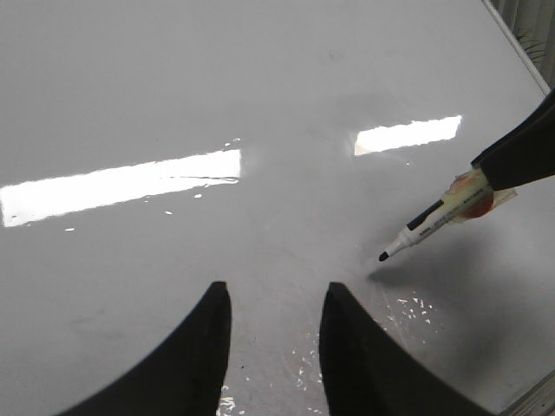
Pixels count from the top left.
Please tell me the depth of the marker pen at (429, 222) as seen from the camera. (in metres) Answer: Roughly 0.288 metres.
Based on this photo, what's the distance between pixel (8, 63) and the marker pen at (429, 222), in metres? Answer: I get 0.282 metres.
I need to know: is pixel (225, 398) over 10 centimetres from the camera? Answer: Yep
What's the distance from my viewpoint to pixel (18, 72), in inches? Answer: It's about 10.1 inches away.
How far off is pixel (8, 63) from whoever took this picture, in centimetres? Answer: About 25.7 centimetres.
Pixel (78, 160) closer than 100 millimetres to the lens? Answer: Nope
